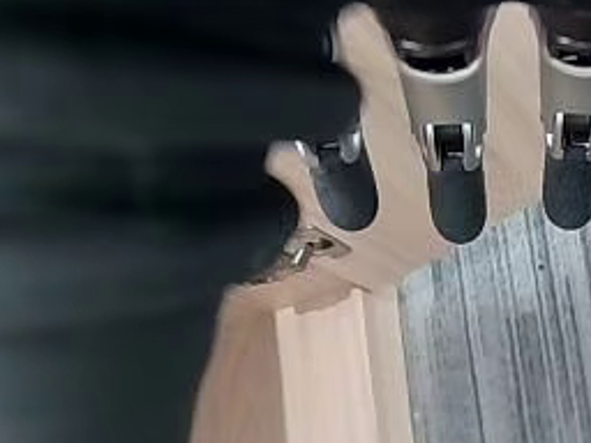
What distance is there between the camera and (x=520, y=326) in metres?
0.686

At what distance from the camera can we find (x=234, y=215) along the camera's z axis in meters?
0.058

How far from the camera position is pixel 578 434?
61.8 cm

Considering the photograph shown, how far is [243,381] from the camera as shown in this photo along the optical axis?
77.6 cm

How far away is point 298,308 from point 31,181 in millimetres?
723

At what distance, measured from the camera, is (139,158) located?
0.051 metres

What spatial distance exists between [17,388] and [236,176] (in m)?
0.021

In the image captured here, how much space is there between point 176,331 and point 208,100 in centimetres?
1.7

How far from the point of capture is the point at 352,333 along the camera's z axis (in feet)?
2.361

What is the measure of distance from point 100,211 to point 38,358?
0.034 feet

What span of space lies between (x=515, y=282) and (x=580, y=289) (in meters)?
0.066

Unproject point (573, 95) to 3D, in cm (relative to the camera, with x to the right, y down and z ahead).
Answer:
(5.6, -2.6, 15.0)

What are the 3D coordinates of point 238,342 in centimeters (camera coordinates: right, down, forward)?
(-6.2, 12.8, 79.5)

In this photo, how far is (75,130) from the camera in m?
0.048

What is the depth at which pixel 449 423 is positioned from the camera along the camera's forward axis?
70.1 centimetres

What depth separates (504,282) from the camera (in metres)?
0.711

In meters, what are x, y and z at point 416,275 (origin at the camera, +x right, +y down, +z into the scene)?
(0.126, 0.054, 0.774)
